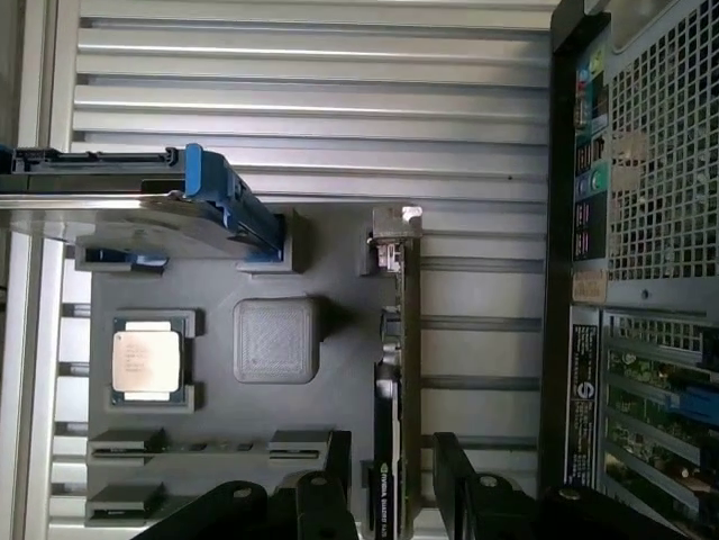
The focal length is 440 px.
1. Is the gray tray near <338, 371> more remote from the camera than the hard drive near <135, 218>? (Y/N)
Y
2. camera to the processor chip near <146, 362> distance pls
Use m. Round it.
Depth: 0.27 metres.
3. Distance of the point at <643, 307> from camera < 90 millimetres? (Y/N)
N
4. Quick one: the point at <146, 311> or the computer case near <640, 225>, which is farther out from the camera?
The point at <146, 311> is further away.
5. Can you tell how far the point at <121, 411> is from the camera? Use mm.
I'd estimate 274 millimetres.
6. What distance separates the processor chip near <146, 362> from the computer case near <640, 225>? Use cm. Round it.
~29 centimetres
